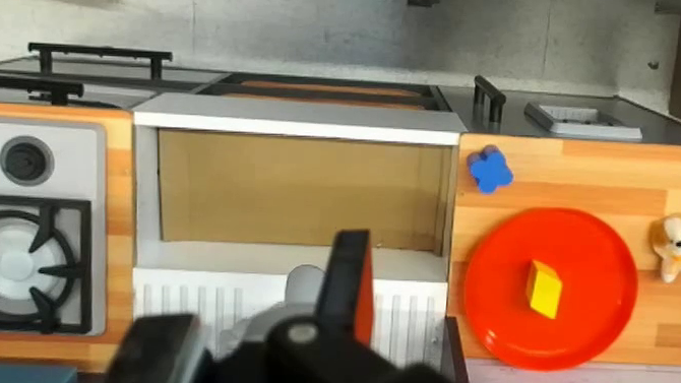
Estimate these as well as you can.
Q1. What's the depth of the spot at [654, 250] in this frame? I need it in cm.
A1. 73.8 cm.

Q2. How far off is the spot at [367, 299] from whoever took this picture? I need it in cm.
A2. 14.1 cm.

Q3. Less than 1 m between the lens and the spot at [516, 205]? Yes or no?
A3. Yes.

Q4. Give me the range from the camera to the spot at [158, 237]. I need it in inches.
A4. 34.8 in.

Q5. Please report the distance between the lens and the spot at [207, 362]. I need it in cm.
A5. 11.4 cm.

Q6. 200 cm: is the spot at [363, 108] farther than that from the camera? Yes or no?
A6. No.

